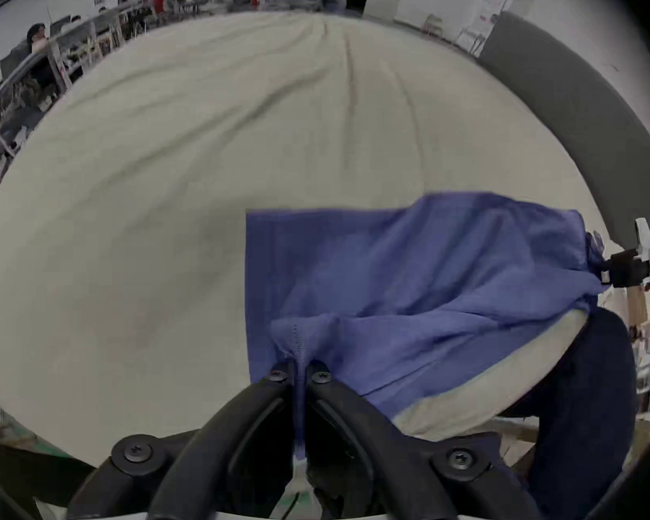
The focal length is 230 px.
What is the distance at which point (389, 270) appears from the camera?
0.168m

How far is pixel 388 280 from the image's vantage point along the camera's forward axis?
16.6 centimetres

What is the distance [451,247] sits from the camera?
17.8 cm

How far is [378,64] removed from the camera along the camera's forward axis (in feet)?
0.986

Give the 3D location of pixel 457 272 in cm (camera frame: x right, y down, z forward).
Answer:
(11.2, 1.0, 17.5)

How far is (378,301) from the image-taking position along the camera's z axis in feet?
0.525

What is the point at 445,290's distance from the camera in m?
0.171

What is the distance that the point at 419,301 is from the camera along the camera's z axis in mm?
165

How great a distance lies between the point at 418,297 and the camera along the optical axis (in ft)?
0.542

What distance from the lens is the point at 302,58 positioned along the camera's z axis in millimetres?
261
